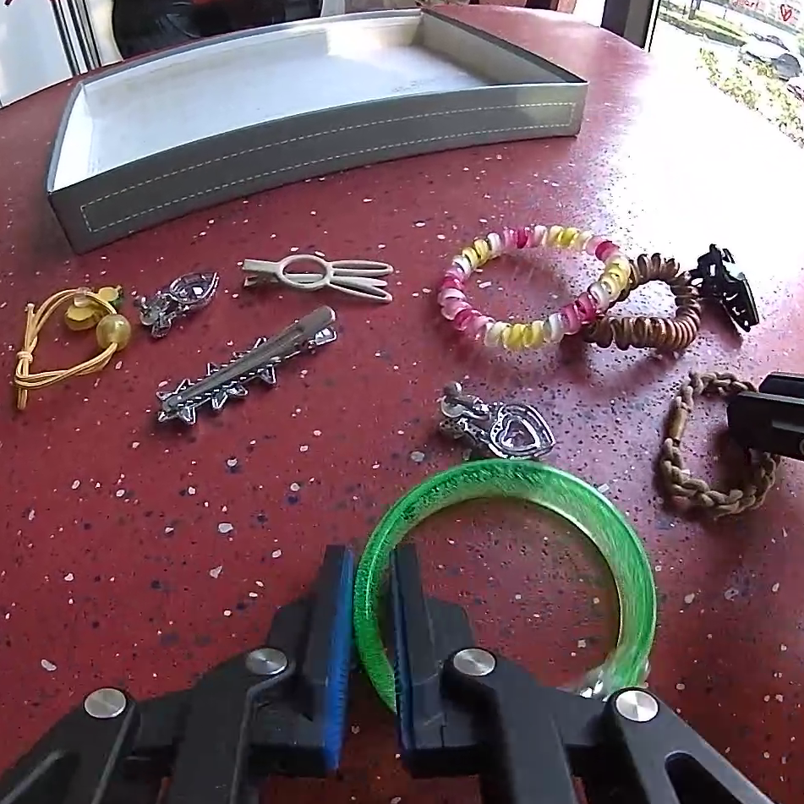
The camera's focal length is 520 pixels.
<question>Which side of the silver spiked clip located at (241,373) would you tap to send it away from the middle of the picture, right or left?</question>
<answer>right</answer>
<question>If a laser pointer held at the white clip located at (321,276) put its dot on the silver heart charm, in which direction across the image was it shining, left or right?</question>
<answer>right</answer>
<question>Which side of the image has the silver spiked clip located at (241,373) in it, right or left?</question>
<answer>left</answer>
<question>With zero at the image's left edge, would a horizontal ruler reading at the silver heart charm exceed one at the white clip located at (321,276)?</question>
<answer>yes</answer>
